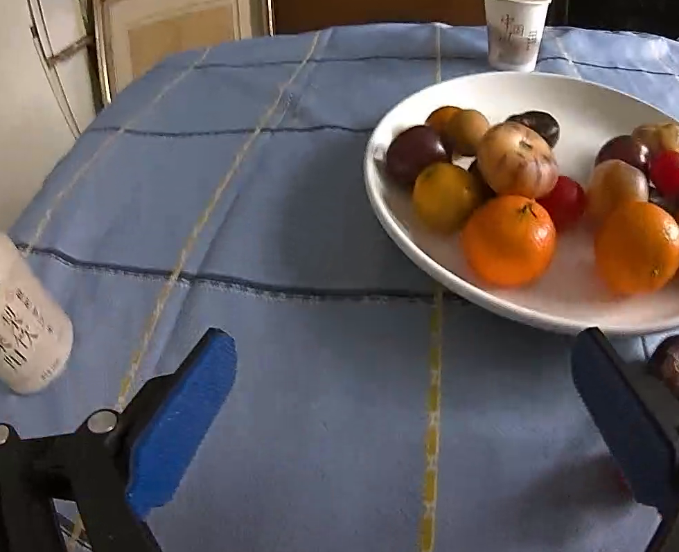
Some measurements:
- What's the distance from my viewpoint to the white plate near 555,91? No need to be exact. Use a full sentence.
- The white plate near 555,91 lies at roughly 296 mm from the camera.
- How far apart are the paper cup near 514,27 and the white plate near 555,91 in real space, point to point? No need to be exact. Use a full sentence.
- A string stretched from the paper cup near 514,27 to the white plate near 555,91 would measure 104 mm.
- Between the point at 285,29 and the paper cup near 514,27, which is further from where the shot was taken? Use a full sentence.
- Measured from the camera, the farther of the paper cup near 514,27 and the point at 285,29 is the point at 285,29.
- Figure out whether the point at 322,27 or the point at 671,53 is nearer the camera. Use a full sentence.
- Between the point at 671,53 and the point at 322,27, the one that comes first in depth is the point at 671,53.
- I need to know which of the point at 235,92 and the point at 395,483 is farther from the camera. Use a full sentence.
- Depth comparison of the point at 235,92 and the point at 395,483: the farther is the point at 235,92.
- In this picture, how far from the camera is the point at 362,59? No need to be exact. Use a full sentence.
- Relative to the camera, the point at 362,59 sits at a depth of 438 mm.
